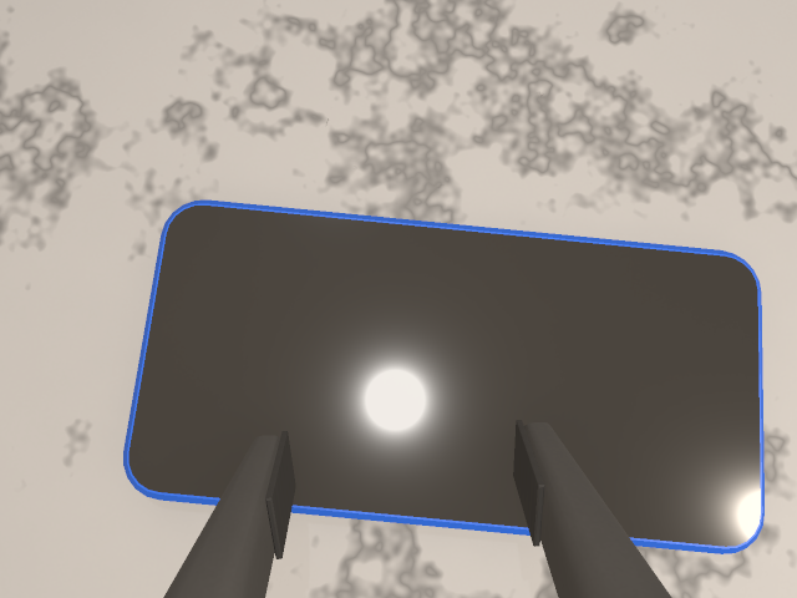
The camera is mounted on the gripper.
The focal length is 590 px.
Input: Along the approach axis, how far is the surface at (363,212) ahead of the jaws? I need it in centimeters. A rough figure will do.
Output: 5 cm
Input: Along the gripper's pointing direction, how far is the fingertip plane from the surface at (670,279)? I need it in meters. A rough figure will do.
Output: 0.03 m
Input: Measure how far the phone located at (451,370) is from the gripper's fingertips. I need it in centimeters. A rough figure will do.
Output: 2 cm
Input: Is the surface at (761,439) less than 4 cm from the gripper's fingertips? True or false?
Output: false
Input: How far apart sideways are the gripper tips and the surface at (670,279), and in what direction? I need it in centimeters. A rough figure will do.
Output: right: 7 cm
